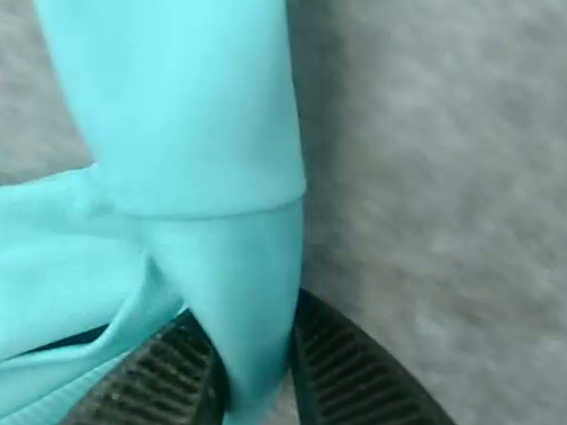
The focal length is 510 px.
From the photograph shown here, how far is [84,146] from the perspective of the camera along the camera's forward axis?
0.444 ft

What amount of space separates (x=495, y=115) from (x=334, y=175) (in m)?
0.041

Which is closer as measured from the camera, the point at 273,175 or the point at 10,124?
the point at 273,175

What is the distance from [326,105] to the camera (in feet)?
0.414

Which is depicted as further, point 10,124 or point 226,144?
point 10,124

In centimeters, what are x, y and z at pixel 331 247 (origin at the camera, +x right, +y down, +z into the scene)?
(1.3, 1.0, 13.6)

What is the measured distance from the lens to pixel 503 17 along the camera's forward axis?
4.61 inches

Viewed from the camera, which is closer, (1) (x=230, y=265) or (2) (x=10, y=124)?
(1) (x=230, y=265)

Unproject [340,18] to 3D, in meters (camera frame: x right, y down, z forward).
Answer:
(0.013, -0.045, 0.120)

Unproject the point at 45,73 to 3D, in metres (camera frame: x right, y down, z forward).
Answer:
(-0.060, -0.035, 0.131)

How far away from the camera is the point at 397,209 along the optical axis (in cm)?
13.1

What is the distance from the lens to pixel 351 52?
0.122 meters

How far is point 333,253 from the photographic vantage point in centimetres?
13.6

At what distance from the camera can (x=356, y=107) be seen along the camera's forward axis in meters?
0.125

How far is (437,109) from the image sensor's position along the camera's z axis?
0.406 ft

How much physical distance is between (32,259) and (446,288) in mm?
106

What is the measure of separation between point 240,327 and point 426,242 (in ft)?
0.176

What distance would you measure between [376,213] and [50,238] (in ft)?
0.270

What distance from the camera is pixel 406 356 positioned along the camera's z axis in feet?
0.469

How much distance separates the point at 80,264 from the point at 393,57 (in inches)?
3.59

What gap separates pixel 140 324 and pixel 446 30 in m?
0.102
